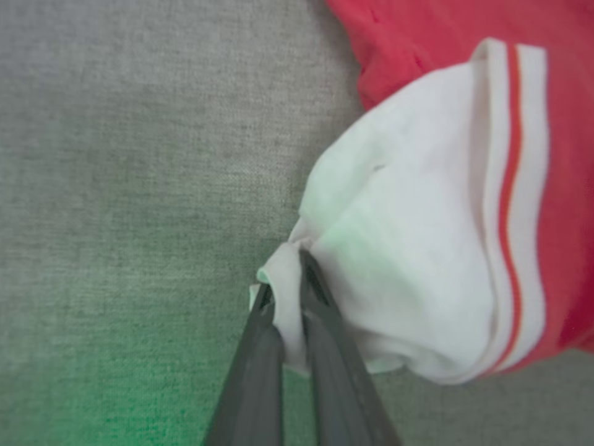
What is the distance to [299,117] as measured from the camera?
99 mm

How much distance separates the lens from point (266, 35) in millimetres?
99

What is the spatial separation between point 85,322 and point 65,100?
65 mm

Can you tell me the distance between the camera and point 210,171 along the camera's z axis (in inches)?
3.64

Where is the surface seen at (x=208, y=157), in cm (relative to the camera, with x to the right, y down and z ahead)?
(-2.8, -2.0, 9.2)

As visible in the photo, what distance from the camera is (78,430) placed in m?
0.082

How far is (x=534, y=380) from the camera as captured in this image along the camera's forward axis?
11.0cm

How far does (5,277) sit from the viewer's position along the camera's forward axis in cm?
8.1

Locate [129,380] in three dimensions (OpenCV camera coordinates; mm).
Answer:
(-48, 45, 85)

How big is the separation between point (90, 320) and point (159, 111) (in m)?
0.064

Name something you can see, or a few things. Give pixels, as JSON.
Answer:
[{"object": "white sleeve", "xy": [413, 248]}]

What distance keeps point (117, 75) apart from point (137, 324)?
0.075 metres

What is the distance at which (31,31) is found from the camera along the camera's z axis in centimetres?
8.7

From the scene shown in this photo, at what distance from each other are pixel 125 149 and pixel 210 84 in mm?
33

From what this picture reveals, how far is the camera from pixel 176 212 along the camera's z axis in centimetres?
9.0
